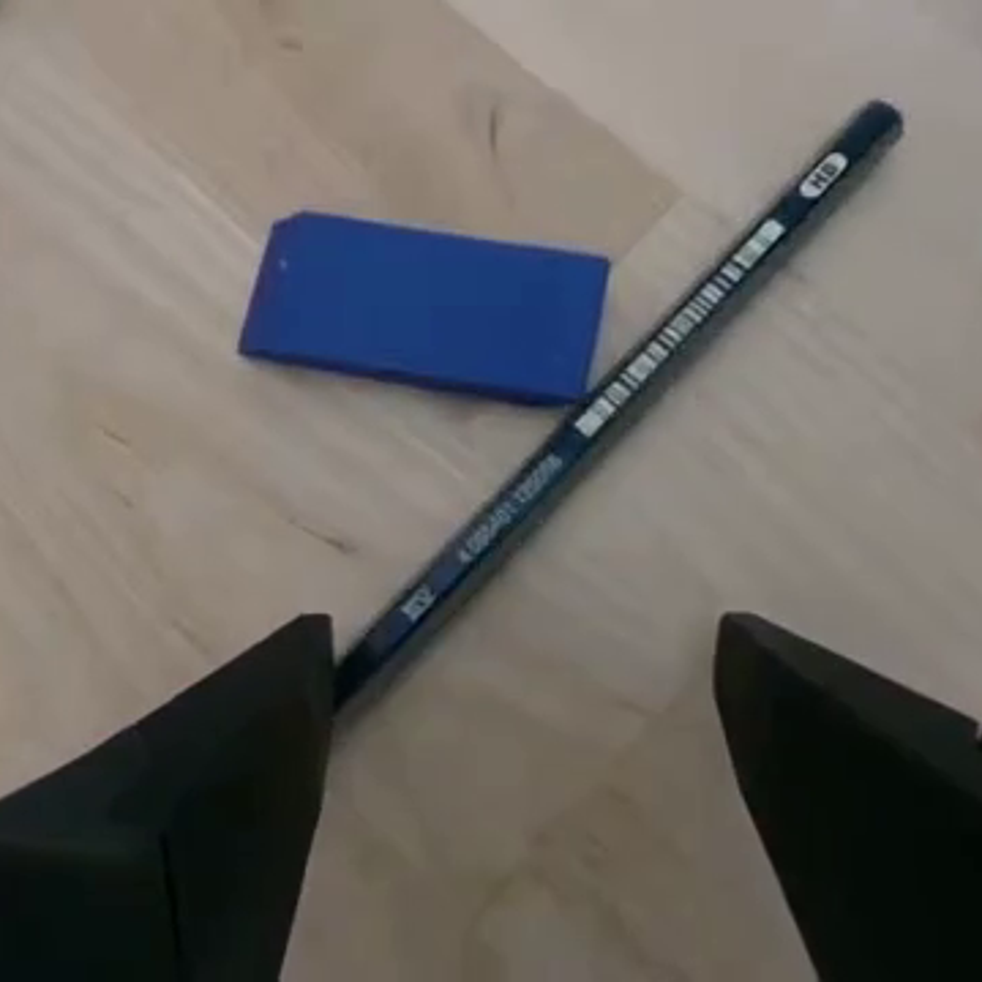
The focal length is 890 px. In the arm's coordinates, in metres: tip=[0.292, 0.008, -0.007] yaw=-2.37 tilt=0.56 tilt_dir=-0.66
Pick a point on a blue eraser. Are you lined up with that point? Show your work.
Blue eraser: pixel (399, 304)
Spot straight below the gripper: (520, 646)
Gap right in the picture ≈ -0.015 m
Gap up in the picture ≈ 0.046 m
Picture right, in the arm's axes = (cos(yaw), sin(yaw)) = (cos(-2.37), sin(-2.37)) = (-0.717, -0.697)
Picture up, in the arm's axes = (-sin(yaw), cos(yaw)) = (0.697, -0.717)
Move = gap right × picture right + gap up × picture up = -0.015 × (-0.717, -0.697) + 0.046 × (0.697, -0.717) = (0.043, -0.023) m
New position = tip + move = (0.292, 0.008) + (0.043, -0.023) = (0.335, -0.015) m
Distance to move = √(0.043² + (-0.023)²) = 0.049 m
Lined up (within 0.02 m)? 0.049 ≥ 0.02, so no
